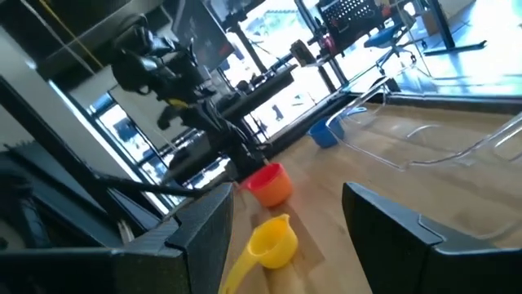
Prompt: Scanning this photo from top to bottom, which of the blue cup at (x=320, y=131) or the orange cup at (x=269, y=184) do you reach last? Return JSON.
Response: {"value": "the orange cup"}

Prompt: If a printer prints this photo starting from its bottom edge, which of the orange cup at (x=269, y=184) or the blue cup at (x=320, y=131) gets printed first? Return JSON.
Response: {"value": "the orange cup"}

